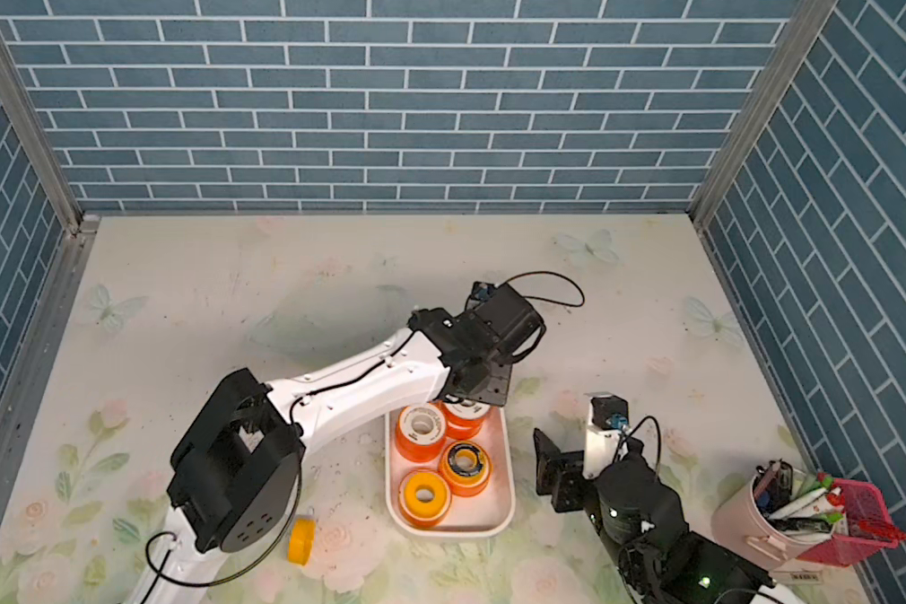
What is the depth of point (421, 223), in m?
1.234
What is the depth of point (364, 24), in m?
0.983
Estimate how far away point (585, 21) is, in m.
0.980
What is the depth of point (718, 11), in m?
0.972
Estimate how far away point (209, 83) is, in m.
1.061
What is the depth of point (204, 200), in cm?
125.3
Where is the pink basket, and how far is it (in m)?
(860, 545), 0.794 m
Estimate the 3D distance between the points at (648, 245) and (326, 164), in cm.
60.8
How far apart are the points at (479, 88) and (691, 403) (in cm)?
58.6
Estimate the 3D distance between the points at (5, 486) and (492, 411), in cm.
68.7
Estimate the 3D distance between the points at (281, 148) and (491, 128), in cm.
36.3
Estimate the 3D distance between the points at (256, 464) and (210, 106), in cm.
74.2
